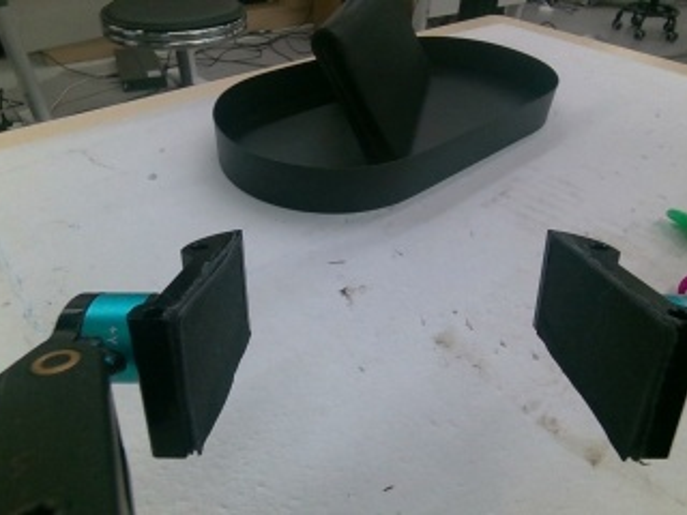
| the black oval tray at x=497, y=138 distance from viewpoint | 0.32m. |
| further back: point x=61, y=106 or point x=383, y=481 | Point x=61, y=106. |
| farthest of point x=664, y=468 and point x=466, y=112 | Point x=466, y=112. |
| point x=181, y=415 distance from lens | 0.08m. |
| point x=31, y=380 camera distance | 0.06m. |
